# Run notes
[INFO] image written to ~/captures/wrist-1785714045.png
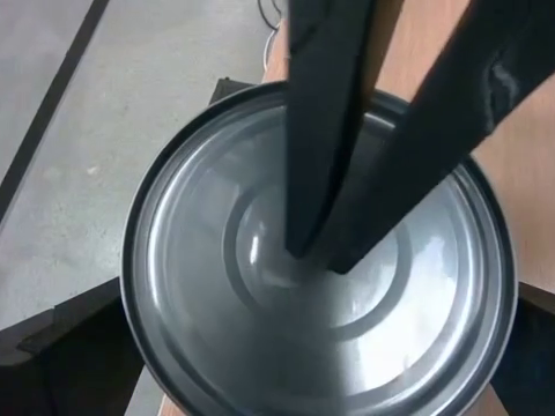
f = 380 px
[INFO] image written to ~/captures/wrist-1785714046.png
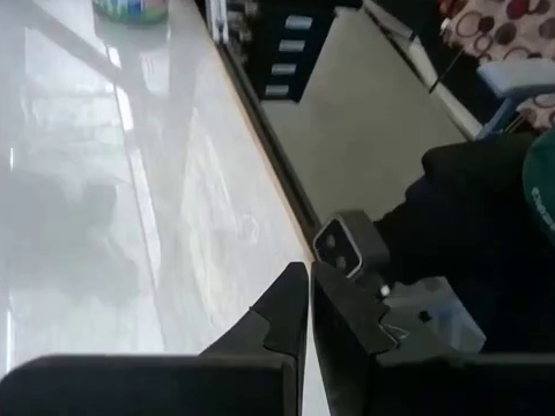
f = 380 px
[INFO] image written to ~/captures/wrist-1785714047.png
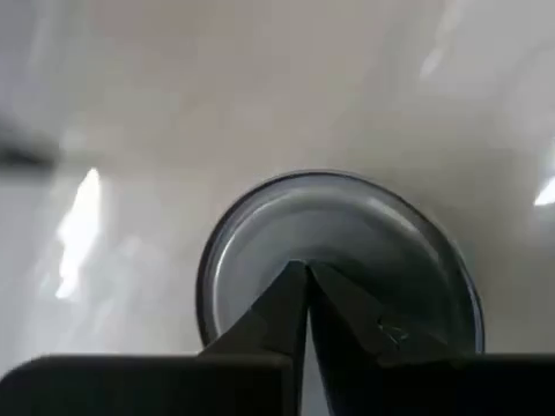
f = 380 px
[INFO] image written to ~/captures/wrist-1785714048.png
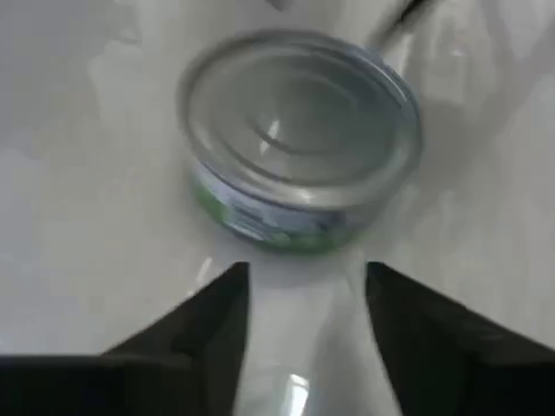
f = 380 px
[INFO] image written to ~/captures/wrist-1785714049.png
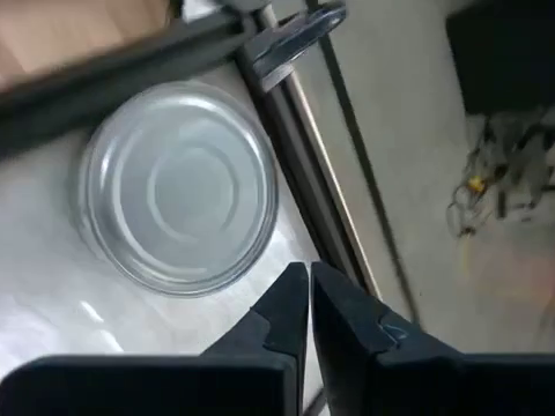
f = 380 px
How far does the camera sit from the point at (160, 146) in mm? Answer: The point at (160, 146) lies at roughly 167 mm from the camera.
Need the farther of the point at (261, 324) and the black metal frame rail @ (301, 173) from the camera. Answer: From the camera's viewpoint, the farther of the point at (261, 324) and the black metal frame rail @ (301, 173) is the black metal frame rail @ (301, 173).
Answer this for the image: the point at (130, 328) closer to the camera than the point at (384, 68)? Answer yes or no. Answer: Yes
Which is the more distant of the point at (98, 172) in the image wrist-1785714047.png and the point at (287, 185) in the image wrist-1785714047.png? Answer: Comparing the point at (287, 185) in the image wrist-1785714047.png and the point at (98, 172) in the image wrist-1785714047.png, the more distant object is the point at (98, 172) in the image wrist-1785714047.png.
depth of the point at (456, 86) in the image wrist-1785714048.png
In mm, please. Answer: From where the picture was taken, the point at (456, 86) in the image wrist-1785714048.png is about 200 mm away.
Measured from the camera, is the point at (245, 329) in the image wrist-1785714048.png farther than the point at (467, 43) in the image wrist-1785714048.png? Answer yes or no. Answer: No
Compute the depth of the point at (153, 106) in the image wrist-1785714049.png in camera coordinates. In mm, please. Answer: The point at (153, 106) in the image wrist-1785714049.png appears at a camera distance of 165 mm.
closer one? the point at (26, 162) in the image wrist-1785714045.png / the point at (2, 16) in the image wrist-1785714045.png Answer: For the point at (26, 162) in the image wrist-1785714045.png versus the point at (2, 16) in the image wrist-1785714045.png, closer to the camera is the point at (26, 162) in the image wrist-1785714045.png.
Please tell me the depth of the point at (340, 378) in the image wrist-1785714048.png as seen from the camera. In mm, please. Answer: Relative to the camera, the point at (340, 378) in the image wrist-1785714048.png sits at a depth of 116 mm.
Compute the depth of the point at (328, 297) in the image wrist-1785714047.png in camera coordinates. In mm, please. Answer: The photo places the point at (328, 297) in the image wrist-1785714047.png at a depth of 81 mm.
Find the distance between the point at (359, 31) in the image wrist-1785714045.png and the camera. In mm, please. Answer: Along the camera's viewing axis, the point at (359, 31) in the image wrist-1785714045.png is 45 mm out.
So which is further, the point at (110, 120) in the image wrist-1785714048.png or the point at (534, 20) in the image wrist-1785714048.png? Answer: Ranking the point at (110, 120) in the image wrist-1785714048.png and the point at (534, 20) in the image wrist-1785714048.png by depth, the farther comes out as the point at (534, 20) in the image wrist-1785714048.png.
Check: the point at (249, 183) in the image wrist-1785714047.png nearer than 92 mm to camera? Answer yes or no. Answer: No
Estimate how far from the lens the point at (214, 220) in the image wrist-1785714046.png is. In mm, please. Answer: The camera's distance to the point at (214, 220) in the image wrist-1785714046.png comes out to 290 mm.
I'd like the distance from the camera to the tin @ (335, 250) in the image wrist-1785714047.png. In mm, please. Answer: The tin @ (335, 250) in the image wrist-1785714047.png is at a depth of 122 mm.
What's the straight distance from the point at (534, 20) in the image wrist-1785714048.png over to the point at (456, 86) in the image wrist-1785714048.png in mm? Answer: Straight-line distance, the point at (534, 20) in the image wrist-1785714048.png to the point at (456, 86) in the image wrist-1785714048.png: 108 mm.
